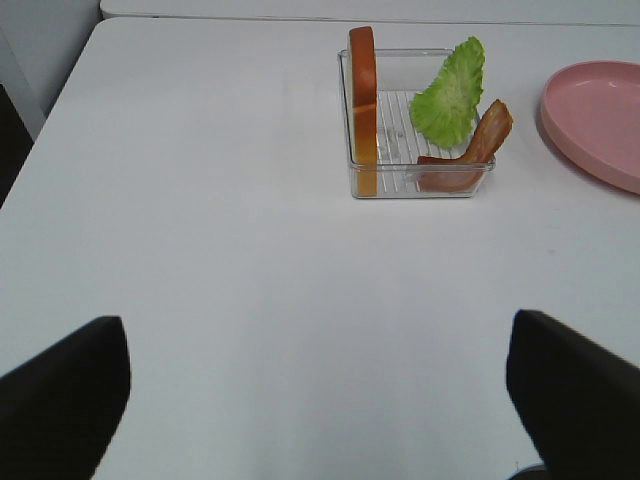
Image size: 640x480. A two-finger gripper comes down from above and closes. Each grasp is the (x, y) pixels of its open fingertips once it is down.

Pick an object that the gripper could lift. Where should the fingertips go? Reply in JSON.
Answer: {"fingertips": [[328, 94], [393, 89]]}

